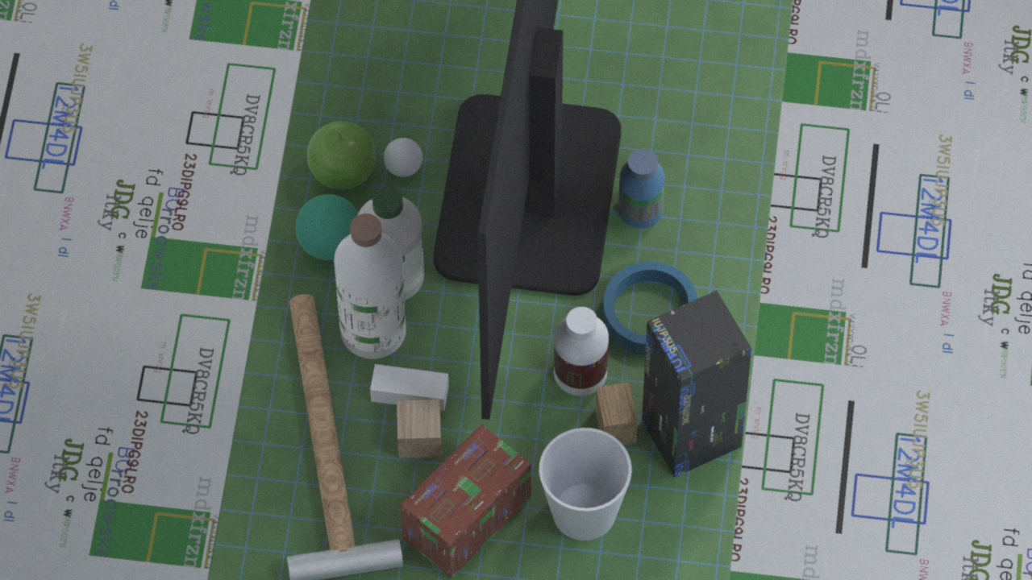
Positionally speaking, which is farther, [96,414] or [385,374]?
[96,414]

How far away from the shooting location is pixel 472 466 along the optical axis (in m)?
3.936

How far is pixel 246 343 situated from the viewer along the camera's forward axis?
5.068 metres

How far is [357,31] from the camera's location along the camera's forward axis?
426.7 centimetres

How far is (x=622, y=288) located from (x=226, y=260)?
43.99 inches

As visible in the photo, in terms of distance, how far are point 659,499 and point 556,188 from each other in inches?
13.68

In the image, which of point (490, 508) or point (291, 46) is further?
point (291, 46)

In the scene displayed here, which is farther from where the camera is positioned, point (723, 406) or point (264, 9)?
point (264, 9)

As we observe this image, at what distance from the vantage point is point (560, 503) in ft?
12.790

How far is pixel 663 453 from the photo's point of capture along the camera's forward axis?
13.175 ft

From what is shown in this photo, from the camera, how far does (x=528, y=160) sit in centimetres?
405.7

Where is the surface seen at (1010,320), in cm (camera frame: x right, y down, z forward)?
(61.6, 3.8, 508.0)

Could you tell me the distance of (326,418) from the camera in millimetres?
4021

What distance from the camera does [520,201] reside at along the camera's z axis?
401.6 cm

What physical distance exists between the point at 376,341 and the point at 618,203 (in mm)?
297

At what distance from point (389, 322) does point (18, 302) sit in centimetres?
118.1

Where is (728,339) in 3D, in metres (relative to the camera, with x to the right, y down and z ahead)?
(0.201, 0.047, 3.852)
